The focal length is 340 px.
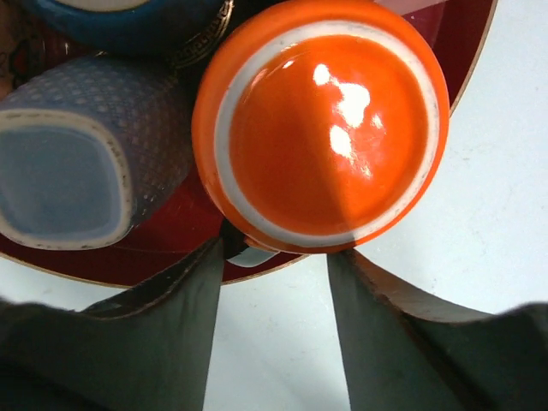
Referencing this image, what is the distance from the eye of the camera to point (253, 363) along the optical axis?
0.852ft

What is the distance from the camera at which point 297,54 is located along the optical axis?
0.295 feet

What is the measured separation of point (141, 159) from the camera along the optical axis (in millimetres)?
99

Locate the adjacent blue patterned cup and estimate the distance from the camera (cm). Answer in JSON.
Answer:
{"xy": [94, 103], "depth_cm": 9.3}

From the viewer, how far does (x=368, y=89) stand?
0.097m

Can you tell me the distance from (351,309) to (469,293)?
0.197 meters

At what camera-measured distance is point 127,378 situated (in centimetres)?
6.3

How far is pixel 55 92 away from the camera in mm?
91

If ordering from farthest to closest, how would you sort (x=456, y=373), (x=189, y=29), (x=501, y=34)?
1. (x=501, y=34)
2. (x=189, y=29)
3. (x=456, y=373)

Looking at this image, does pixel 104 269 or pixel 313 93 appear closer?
pixel 313 93

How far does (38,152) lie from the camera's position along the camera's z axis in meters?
0.088

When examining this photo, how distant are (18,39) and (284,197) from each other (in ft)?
0.422

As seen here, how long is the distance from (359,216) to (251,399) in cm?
23.2

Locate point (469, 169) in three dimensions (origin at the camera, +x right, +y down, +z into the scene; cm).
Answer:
(12.2, -2.4, 21.1)

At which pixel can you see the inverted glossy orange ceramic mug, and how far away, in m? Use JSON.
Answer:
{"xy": [330, 128], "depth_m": 0.100}

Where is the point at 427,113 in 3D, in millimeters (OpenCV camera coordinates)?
(46, -29, 103)

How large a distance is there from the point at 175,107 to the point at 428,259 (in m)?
0.198

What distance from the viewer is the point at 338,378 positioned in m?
0.279

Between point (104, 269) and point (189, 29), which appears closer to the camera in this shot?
point (189, 29)
